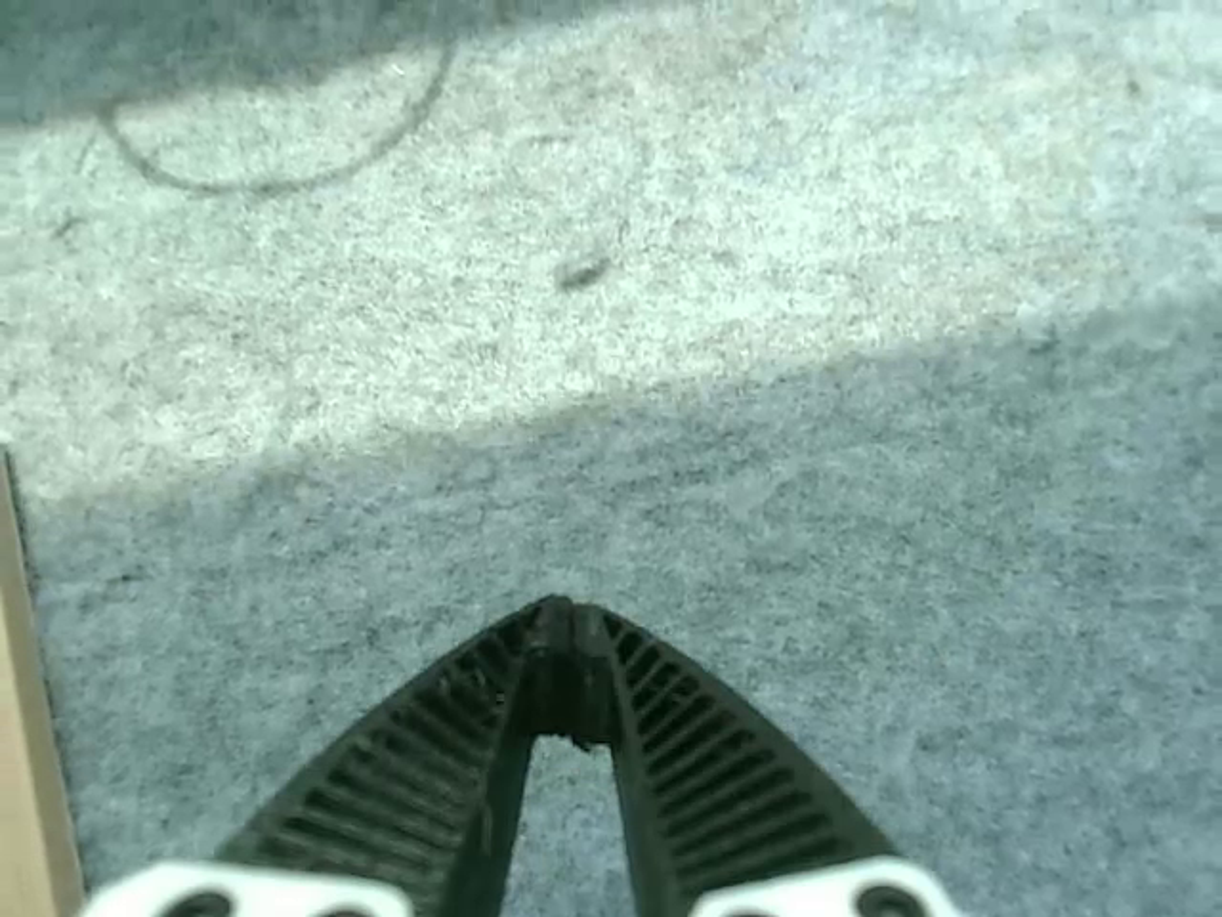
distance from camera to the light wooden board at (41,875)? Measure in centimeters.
15.4
